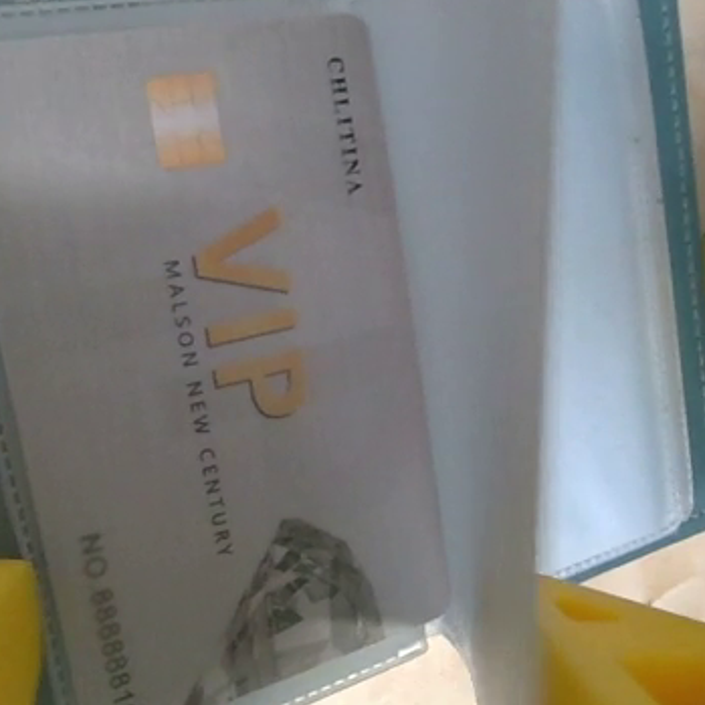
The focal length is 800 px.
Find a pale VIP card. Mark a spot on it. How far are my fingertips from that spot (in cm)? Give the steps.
Where the fingertips would meet: pixel (261, 605), depth: about 9.4 cm
Pale VIP card: pixel (180, 203), depth: about 10.1 cm
Forward = object depth - fingertip depth = 10.1 - 9.4 = 0.7 cm
Right of the fingertips: about -1.0 cm
Down from the fingertips: about -4.9 cm
Straight-line distance = sqrt(forward^2 + right^2 + down^2) = sqrt(0.7^2 + (-1.0)^2 + (-4.9)^2) = 5.0 cm
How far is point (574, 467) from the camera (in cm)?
12.9
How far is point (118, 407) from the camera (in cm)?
9.9
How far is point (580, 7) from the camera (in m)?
0.128
